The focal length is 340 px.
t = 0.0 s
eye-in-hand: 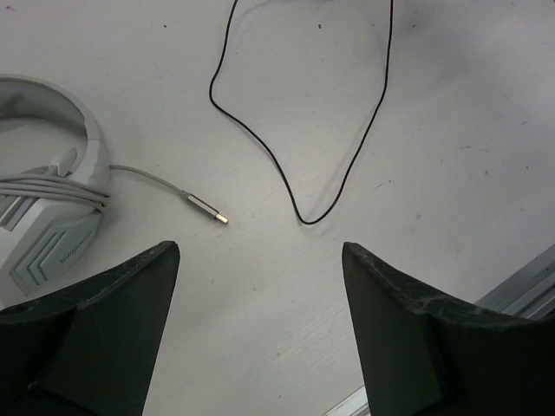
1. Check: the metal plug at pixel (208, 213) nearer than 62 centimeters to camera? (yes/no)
yes
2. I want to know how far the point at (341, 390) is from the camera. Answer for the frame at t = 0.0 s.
32.4 centimeters
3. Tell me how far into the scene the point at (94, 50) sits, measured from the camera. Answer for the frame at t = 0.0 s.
36.6 centimeters
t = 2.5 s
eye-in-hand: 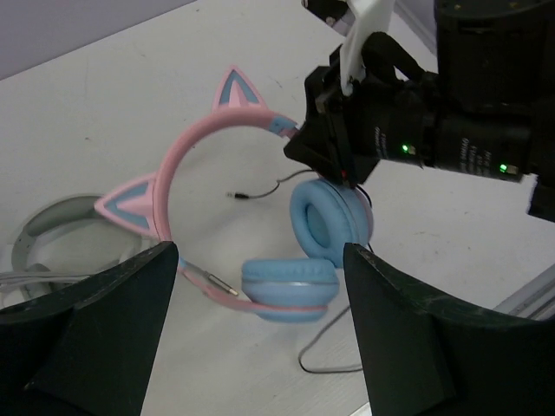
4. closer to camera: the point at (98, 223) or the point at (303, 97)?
the point at (98, 223)
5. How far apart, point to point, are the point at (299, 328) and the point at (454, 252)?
25.7 centimeters
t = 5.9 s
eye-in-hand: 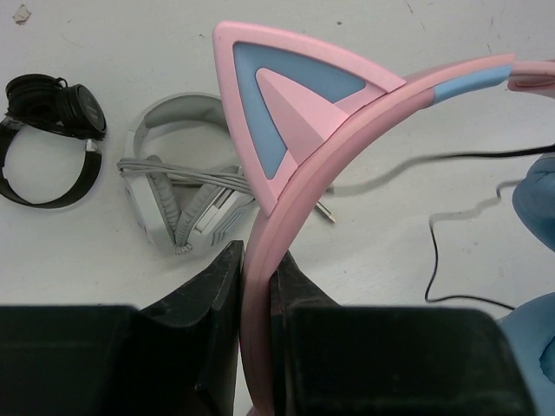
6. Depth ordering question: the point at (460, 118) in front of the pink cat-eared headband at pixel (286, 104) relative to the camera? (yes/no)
no
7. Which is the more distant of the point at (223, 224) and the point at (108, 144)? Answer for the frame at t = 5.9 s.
the point at (108, 144)
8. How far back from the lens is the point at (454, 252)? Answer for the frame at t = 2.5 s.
50.1 centimeters
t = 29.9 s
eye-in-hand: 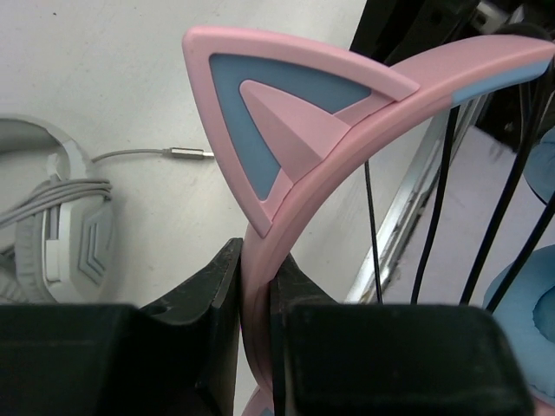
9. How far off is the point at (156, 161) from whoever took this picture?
36.9 centimeters
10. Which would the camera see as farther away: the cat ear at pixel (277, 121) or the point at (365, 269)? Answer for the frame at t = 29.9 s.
the point at (365, 269)
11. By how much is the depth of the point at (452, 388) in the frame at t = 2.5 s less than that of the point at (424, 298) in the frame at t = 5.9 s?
40.3 centimeters
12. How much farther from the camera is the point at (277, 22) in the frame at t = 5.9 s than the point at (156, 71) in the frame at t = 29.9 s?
12.7 centimeters
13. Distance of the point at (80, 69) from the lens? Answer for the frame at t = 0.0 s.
36.0 centimeters
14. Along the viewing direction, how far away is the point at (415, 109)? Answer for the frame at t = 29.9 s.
7.9 centimeters
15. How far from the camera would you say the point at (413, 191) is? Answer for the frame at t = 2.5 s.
52.6 centimeters
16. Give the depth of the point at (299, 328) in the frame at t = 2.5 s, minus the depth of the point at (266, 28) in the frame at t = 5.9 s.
37.0 centimeters
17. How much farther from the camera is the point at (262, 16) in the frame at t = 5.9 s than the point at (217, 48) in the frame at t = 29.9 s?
43.0 centimeters
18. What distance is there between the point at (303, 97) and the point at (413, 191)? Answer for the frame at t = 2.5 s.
23.4 centimeters
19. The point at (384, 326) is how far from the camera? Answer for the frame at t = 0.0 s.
9.3 centimeters
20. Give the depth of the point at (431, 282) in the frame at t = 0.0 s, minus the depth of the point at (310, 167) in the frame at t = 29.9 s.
26.4 centimeters
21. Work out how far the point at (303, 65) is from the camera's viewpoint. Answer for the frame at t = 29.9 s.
7.8 centimeters
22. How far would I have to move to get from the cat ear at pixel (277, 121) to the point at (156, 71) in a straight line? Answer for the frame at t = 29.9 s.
34.9 centimeters
